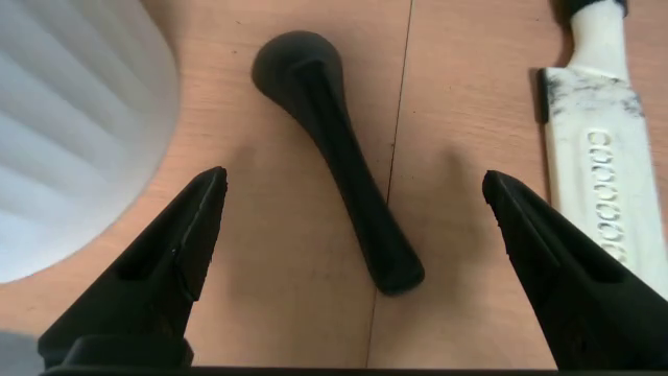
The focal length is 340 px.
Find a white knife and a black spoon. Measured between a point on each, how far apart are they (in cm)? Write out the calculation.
White knife: pixel (595, 146), depth ≈ 16.2 cm
Black spoon: pixel (334, 156), depth ≈ 15.6 cm
Difference across the image ≈ 12.5 cm
Depth difference = 16.2 - 15.6 = 0.6 cm
Distance = sqrt(difference across the image^2 + depth difference^2) = sqrt(12.5^2 + 0.6^2) = 12.5 cm
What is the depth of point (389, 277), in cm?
14.3
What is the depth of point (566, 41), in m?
0.19
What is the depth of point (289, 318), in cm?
14.7
